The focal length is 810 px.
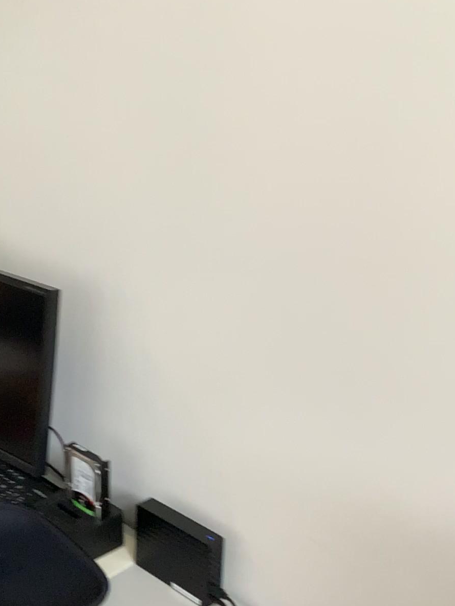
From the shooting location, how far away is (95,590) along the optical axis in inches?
51.0

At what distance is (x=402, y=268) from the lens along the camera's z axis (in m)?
1.04

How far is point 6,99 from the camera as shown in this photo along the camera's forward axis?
161 cm

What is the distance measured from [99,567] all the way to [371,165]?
0.82 meters

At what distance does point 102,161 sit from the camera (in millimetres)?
1431

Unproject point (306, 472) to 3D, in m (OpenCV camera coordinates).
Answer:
(0.12, 0.25, 1.21)

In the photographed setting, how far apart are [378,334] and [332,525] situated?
12.2 inches

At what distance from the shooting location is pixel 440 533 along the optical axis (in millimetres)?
1060

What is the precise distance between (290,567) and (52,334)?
2.20 feet

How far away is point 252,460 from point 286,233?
0.37m

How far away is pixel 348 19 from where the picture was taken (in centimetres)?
103

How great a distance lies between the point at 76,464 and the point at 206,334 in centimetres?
40

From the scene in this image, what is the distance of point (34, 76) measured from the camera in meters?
1.53

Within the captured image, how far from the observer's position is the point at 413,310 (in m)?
1.03

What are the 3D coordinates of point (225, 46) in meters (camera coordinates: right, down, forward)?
(0.00, -0.37, 1.18)

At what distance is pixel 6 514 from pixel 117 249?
0.51 m

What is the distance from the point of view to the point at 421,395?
1.05 metres

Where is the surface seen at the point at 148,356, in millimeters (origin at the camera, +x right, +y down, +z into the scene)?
(-139, 95, 1433)
